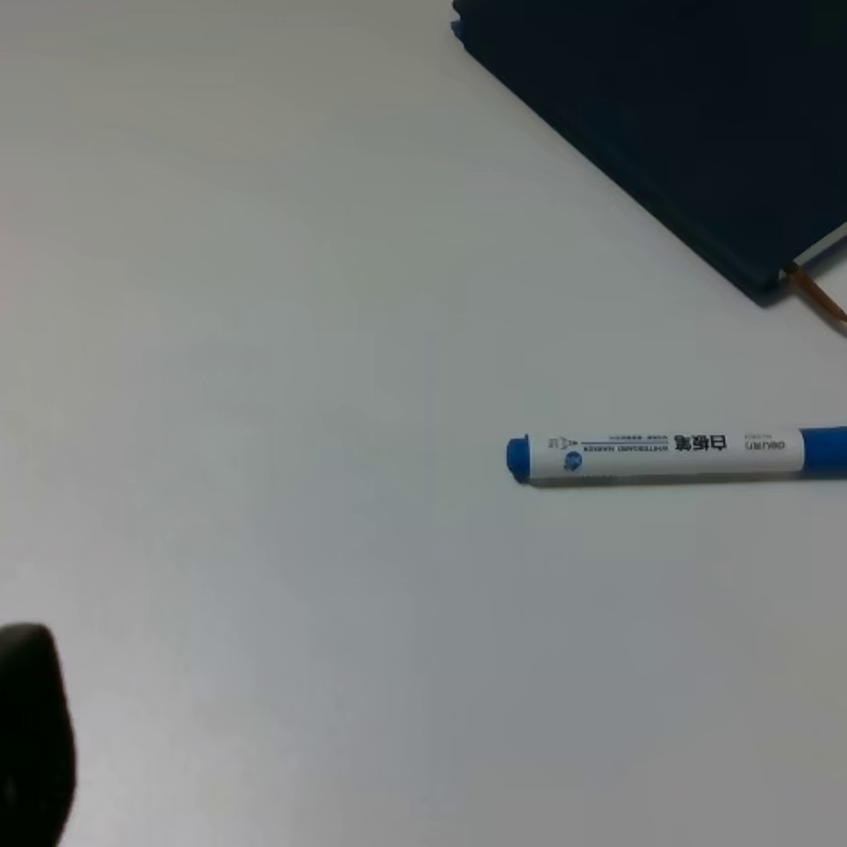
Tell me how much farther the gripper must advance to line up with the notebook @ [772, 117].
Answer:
~0.383 m
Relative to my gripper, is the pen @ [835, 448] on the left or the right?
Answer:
Right
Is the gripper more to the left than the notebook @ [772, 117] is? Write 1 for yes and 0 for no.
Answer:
1
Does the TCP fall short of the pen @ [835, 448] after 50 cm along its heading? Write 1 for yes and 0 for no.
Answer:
0
